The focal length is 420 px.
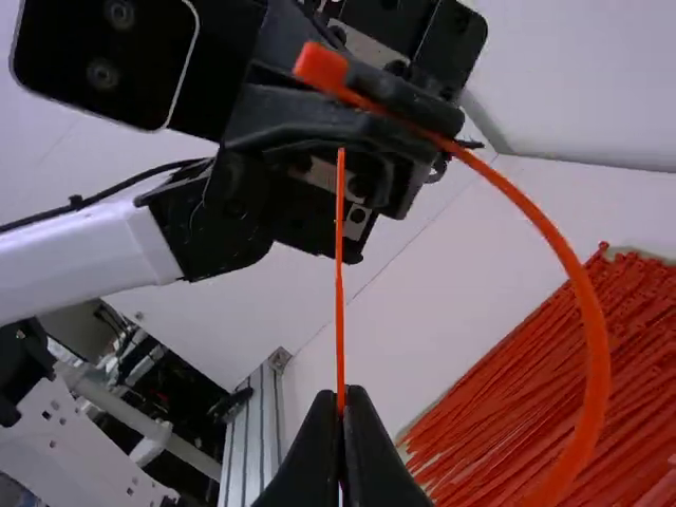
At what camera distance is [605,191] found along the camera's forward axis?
56.3 cm

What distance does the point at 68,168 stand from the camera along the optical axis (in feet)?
2.374

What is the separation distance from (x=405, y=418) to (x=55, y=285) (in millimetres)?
431

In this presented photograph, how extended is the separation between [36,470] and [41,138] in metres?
0.597

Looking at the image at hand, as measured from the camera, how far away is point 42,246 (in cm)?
24.3

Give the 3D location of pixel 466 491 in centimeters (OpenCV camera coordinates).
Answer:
(12.5, 23.0, 40.5)

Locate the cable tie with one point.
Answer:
(577,281)

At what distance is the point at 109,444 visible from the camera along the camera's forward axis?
1.224 feet

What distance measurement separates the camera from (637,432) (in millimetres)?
330

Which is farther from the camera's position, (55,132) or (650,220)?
(55,132)

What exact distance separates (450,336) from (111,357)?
1721 mm

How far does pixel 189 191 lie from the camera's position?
0.219 meters

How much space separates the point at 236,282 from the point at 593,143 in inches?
26.36

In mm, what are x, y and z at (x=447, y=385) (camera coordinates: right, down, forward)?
(137, 161, 525)

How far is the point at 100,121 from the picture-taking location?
0.712 meters

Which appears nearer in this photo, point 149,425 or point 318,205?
point 318,205

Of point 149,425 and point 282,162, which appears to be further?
point 149,425

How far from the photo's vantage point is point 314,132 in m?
0.084
